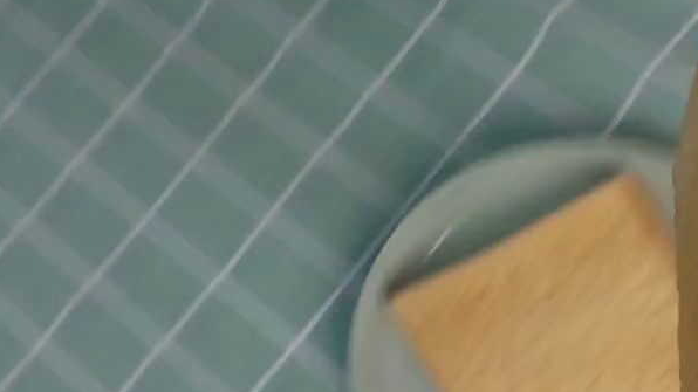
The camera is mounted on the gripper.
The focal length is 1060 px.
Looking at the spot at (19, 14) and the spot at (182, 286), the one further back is the spot at (19, 14).
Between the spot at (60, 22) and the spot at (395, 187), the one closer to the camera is the spot at (395, 187).
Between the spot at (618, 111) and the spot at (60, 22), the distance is 29.6 cm.
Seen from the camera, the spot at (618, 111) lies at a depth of 43.6 cm.
